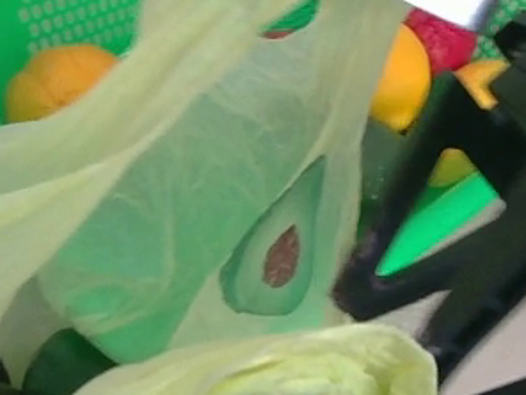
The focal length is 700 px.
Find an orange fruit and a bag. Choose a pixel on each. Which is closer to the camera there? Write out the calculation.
Orange fruit: pixel (54, 80), depth: about 35.8 cm
Bag: pixel (249, 273), depth: about 22.6 cm
Compare the depths: 22.6 < 35.8
Answer: bag
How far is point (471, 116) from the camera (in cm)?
20.0
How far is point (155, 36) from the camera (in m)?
0.139
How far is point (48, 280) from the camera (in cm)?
25.9
